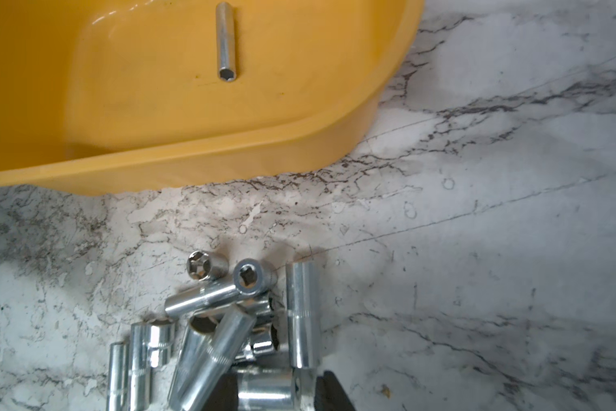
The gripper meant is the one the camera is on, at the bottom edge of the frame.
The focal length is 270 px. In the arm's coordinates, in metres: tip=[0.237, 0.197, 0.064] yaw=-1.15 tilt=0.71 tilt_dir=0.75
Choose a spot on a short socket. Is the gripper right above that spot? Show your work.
Short socket: pixel (266, 394)
Going straight down, the gripper lands at: (302, 364)
Error right in the image ≈ -0.017 m
Error up in the image ≈ -0.014 m
Image right, in the arm's axes = (cos(yaw), sin(yaw)) = (cos(-1.15), sin(-1.15)) = (0.408, -0.913)
Image up, in the arm's axes = (-sin(yaw), cos(yaw)) = (0.913, 0.408)
Move = error right × image right + error up × image up = -0.017 × (0.408, -0.913) + (-0.014) × (0.913, 0.408) = (-0.020, 0.010) m
Goal = tip + move = (0.237, 0.197) + (-0.020, 0.010) = (0.217, 0.207) m
Length of the move = √((-0.020)² + 0.010²) = 0.022 m
Lined up (within 0.02 m)? 0.022 ≥ 0.02, so no
